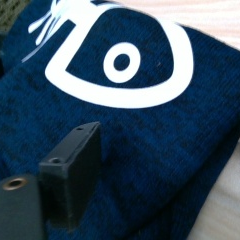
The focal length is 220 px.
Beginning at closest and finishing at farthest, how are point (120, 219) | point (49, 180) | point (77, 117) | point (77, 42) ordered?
point (49, 180) < point (120, 219) < point (77, 117) < point (77, 42)

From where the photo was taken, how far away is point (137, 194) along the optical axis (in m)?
0.09

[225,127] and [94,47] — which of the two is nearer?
[225,127]

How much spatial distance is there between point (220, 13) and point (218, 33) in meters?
0.02

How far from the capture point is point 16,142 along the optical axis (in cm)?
13.5

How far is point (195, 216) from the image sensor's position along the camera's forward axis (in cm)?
8.5

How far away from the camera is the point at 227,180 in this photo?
94 millimetres

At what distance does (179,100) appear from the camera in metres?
0.10

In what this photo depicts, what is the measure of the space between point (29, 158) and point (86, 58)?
65 millimetres

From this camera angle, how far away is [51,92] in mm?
139

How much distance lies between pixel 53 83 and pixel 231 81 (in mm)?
104

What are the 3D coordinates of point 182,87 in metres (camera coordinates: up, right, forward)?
(0.015, 0.029, 0.097)

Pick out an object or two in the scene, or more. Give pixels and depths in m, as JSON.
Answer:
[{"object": "garment", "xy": [139, 130], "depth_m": 0.100}]

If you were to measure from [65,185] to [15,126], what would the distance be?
0.292 ft

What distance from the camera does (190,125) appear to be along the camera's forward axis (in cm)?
8.9

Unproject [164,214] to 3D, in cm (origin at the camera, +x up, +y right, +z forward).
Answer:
(-3.9, 1.8, 8.8)

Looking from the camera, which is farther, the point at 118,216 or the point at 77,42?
the point at 77,42

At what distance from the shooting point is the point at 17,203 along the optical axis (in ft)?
0.19
